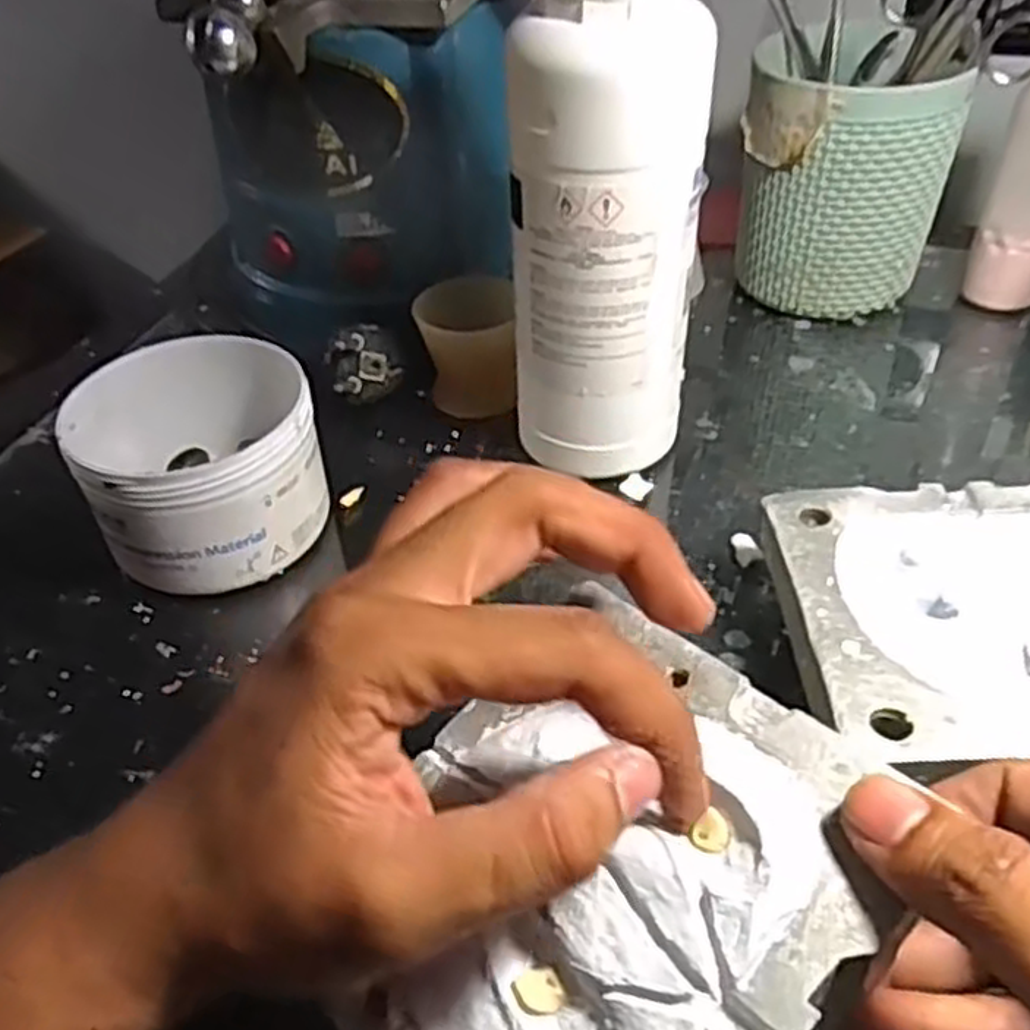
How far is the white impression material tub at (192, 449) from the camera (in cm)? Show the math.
Opposite edges: (63, 461), (324, 461)
True size ≈ 10.1 cm
Size in pixels = 324 - 63 = 261 px
Focal length ≈ 960 px
Depth = focal length * true size / size in pixels = 960 * 10.1 / 261 = 37.1 cm
